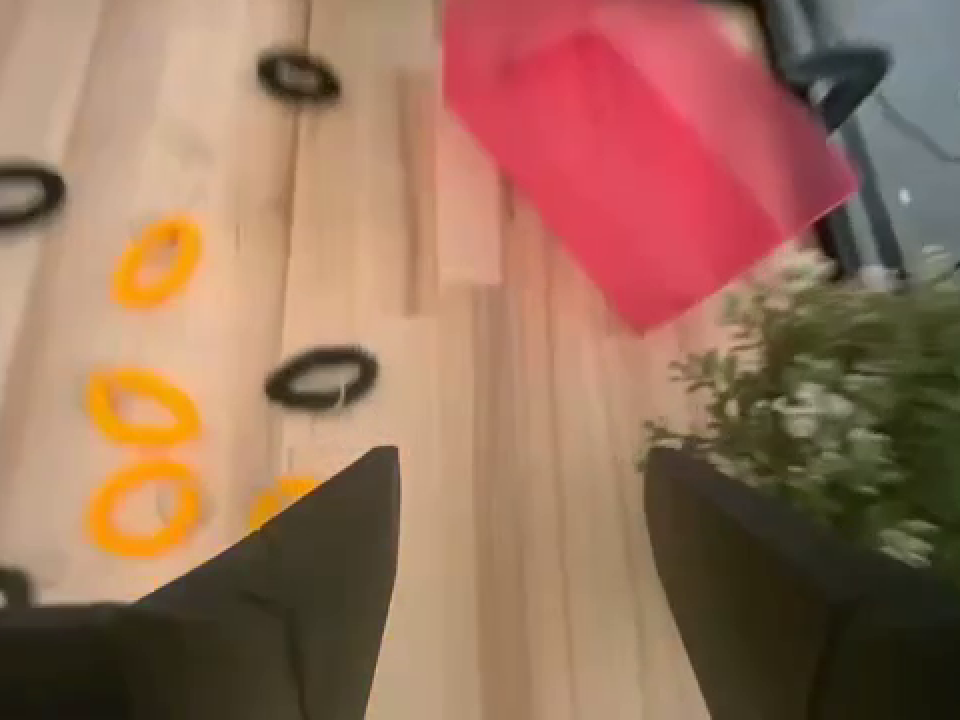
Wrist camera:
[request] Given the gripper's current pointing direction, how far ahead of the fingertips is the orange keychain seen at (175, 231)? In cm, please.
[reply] Approximately 29.7 centimeters.
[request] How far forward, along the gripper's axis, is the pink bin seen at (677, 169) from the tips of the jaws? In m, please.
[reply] Around 0.421 meters forward.
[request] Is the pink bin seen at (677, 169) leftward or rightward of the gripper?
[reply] Right, that's it.
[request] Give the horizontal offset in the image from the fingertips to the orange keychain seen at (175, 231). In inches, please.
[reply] I'd say 7.4 inches left.
